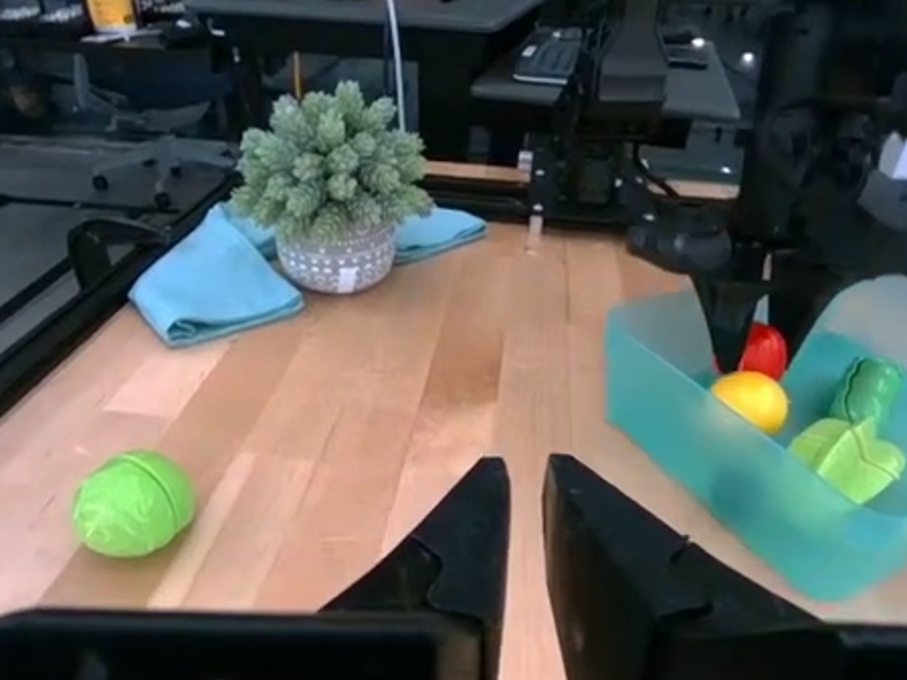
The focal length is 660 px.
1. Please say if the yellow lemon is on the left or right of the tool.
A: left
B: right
B
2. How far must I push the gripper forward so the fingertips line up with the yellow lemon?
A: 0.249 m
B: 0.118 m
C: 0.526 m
A
